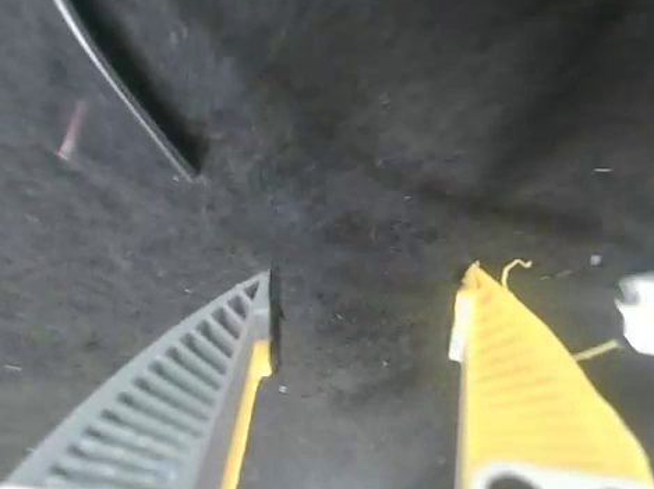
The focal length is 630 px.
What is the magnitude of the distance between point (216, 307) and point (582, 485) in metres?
0.066

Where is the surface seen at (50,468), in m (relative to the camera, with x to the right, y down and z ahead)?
(-0.034, 0.028, 0.082)

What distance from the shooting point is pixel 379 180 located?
5.39 inches

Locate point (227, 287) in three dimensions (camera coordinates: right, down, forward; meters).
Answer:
(-0.024, 0.010, 0.155)

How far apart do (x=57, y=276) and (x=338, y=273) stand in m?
0.065

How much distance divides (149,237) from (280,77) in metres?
0.049

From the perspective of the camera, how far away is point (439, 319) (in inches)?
6.73

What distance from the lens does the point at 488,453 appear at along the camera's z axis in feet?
0.273

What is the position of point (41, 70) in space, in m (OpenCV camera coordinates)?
(-0.050, -0.031, 0.111)

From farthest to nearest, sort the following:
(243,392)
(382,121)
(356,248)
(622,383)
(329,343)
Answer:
(622,383) → (329,343) → (356,248) → (382,121) → (243,392)

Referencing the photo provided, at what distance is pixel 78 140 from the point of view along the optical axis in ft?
0.401

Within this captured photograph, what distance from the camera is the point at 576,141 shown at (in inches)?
5.30

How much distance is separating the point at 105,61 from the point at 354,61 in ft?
0.146

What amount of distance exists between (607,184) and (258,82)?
8.3cm

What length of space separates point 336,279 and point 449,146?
0.045 metres

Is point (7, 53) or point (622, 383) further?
point (622, 383)

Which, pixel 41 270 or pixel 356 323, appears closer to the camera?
pixel 41 270

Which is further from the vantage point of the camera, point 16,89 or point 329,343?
point 329,343

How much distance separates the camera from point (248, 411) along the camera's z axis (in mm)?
108

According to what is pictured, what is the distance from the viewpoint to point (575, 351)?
0.599ft

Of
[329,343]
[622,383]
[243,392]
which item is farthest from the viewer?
[622,383]

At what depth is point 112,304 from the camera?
156 mm

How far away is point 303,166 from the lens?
13.2cm
